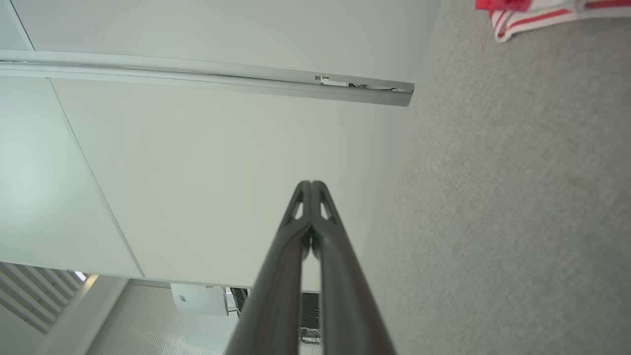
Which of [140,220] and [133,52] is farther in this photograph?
[140,220]

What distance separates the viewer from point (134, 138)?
74.1 cm

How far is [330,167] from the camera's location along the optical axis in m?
0.785

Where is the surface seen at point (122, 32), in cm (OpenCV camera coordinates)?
(-47.4, -35.3, 58.4)

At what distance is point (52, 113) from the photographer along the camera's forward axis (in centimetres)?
69.9

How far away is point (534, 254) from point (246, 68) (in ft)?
2.163

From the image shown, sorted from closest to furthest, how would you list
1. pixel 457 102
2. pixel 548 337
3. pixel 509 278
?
1. pixel 548 337
2. pixel 509 278
3. pixel 457 102

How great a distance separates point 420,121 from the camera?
0.309 metres

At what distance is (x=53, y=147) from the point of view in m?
0.762

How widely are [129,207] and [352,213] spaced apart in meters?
0.842

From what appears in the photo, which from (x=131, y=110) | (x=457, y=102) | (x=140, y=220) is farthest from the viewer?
(x=140, y=220)

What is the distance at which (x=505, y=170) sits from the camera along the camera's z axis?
0.164m

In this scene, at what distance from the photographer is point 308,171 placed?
0.797m

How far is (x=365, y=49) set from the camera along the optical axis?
1.936ft

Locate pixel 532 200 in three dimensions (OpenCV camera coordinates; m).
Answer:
(0.133, 0.016, 0.142)

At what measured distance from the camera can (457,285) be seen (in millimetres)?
204

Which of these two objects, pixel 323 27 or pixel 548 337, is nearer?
pixel 548 337

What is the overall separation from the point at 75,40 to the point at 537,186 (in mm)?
941

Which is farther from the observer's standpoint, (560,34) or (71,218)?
(71,218)

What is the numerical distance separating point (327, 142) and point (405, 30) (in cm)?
34.5

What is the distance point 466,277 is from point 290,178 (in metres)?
0.656

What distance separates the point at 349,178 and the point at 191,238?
70.0 centimetres

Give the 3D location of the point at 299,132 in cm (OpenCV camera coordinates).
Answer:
(-4.0, -12.4, 72.2)
